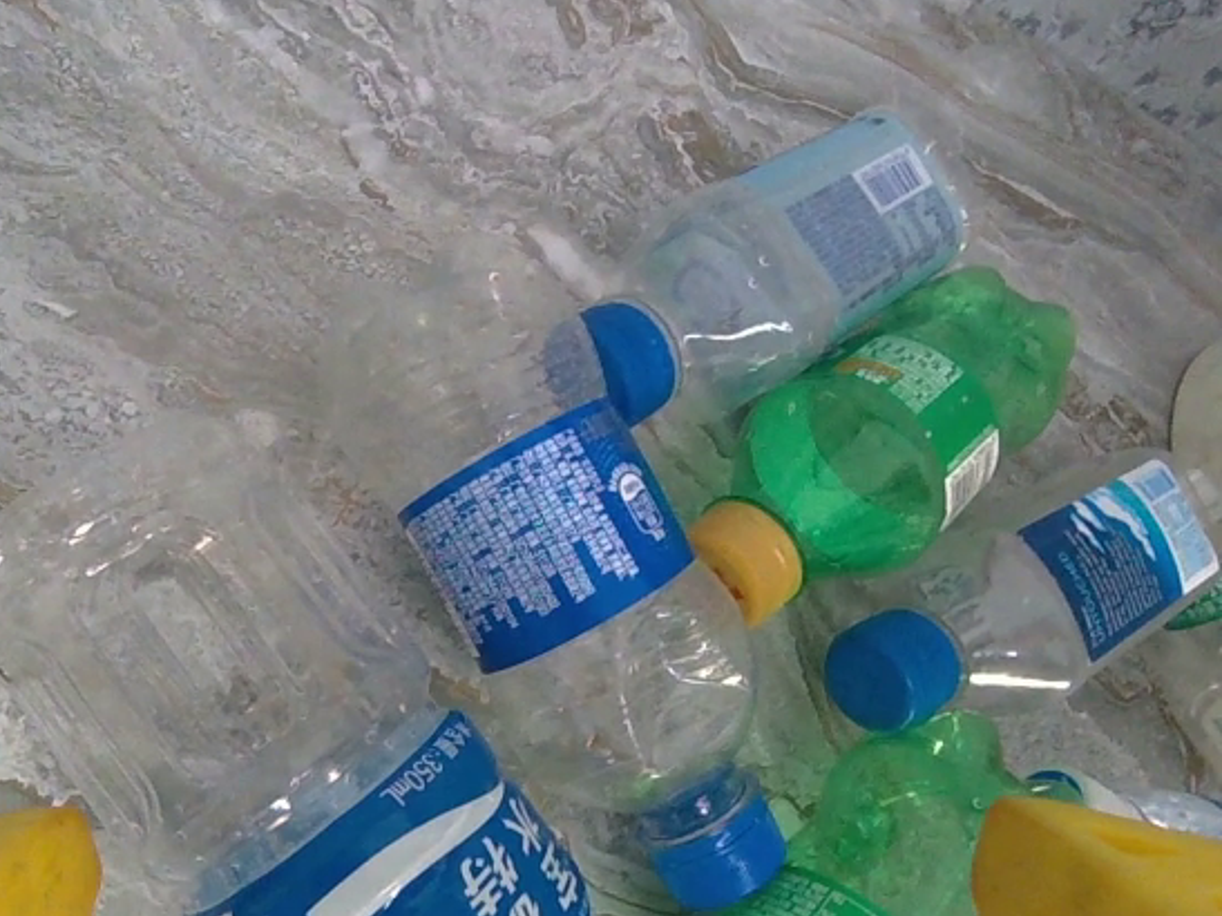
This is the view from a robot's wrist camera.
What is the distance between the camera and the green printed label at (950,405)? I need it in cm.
It's roughly 23.2 centimeters from the lens.

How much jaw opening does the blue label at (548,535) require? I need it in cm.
Somewhere near 5.1 centimeters.

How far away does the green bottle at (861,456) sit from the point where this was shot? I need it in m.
It's 0.224 meters away.

